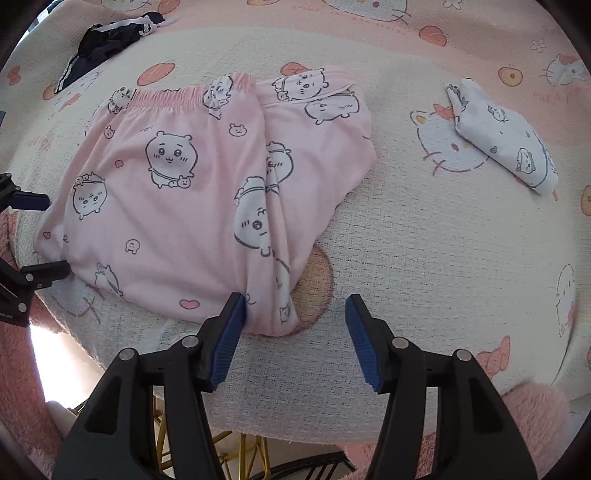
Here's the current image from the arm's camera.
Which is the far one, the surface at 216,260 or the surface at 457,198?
the surface at 457,198
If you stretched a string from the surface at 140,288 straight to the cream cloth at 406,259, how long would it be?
17.1 centimeters
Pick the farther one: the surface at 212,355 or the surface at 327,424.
the surface at 327,424
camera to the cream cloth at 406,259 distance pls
13.8 centimeters
